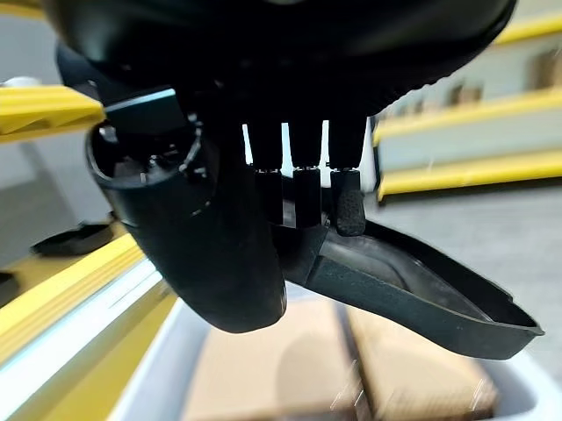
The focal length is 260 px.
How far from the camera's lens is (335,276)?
12.8cm

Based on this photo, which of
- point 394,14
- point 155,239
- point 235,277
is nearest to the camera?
point 394,14

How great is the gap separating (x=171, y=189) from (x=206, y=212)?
0.048 feet

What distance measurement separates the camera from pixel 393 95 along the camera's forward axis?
0.225 ft

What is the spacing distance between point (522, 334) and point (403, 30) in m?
0.195

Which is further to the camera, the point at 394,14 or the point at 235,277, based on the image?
the point at 235,277

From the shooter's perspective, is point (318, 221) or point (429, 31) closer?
point (429, 31)

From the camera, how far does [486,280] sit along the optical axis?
0.205 meters

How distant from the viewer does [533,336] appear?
16.0cm

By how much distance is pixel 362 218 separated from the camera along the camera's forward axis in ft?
0.428

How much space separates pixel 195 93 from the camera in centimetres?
5.9

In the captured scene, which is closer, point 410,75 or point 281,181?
point 410,75

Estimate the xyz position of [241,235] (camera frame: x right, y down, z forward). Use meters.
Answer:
(-0.012, 0.006, 0.084)

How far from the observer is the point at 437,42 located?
0.053 m

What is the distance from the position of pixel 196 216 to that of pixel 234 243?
0.017 meters

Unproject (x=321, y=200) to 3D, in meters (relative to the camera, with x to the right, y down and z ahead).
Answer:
(0.021, -0.008, 0.128)

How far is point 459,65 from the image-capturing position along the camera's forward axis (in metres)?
0.061

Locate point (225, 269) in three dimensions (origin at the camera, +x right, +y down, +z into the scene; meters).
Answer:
(-0.018, 0.018, 0.090)

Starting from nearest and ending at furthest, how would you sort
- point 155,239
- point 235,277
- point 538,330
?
point 155,239 → point 235,277 → point 538,330

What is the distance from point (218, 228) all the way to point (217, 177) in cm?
1.7

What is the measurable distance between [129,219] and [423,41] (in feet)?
0.250

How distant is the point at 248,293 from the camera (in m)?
0.108

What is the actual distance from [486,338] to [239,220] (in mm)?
167
